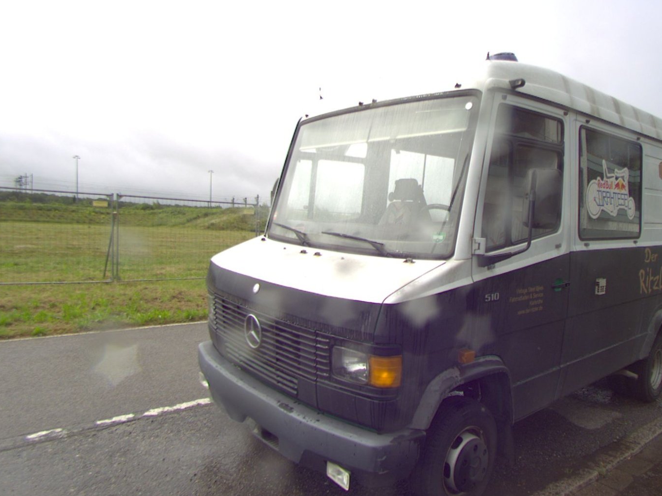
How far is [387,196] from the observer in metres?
4.77

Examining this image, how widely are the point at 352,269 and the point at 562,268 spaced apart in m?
1.46

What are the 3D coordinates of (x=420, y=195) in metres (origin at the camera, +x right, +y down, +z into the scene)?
(0.95, -0.54, 5.11)

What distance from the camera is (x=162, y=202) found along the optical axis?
441 inches

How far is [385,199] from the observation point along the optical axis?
4750mm

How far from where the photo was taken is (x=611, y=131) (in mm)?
3524

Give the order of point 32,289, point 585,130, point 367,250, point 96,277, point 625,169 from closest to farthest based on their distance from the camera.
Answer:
point 367,250
point 585,130
point 625,169
point 32,289
point 96,277

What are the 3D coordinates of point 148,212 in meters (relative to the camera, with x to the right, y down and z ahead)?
(-4.06, -0.77, 11.08)

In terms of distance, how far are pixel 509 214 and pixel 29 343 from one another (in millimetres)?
5347

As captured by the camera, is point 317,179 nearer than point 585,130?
No

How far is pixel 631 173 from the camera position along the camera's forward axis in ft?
12.3

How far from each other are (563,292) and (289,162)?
2.25 meters

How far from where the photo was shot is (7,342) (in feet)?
18.5

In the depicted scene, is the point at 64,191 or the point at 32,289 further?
the point at 64,191

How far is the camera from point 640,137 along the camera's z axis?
3916 millimetres

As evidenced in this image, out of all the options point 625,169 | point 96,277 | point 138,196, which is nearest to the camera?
point 625,169

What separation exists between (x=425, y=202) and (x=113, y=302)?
541 cm

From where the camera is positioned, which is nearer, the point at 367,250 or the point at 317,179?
the point at 367,250

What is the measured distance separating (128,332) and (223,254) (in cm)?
325

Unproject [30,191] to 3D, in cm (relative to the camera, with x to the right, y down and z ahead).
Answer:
(-596, -108, 998)

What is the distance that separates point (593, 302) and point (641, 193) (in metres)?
1.28

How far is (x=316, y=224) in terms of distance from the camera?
363 cm

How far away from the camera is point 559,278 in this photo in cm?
309
